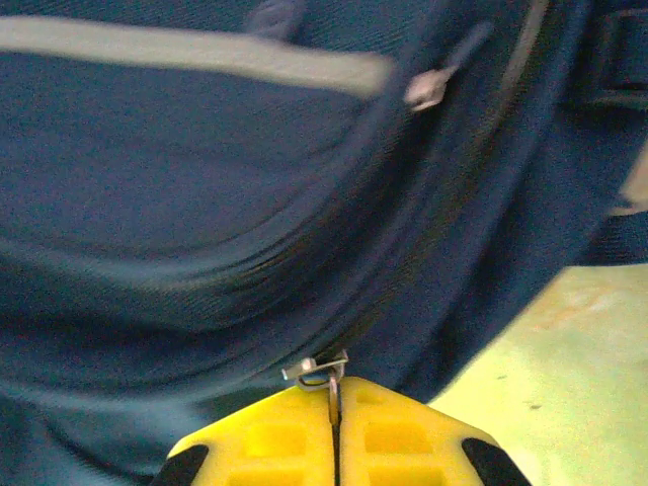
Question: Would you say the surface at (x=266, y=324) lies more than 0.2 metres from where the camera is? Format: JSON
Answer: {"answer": false}

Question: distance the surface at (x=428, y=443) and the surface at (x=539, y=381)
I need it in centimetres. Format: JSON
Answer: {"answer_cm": 13.1}

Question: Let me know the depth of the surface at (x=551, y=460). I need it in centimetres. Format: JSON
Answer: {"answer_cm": 16.0}

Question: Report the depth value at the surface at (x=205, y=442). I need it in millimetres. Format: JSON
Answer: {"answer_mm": 64}

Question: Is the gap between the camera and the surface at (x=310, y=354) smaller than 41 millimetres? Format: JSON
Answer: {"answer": false}

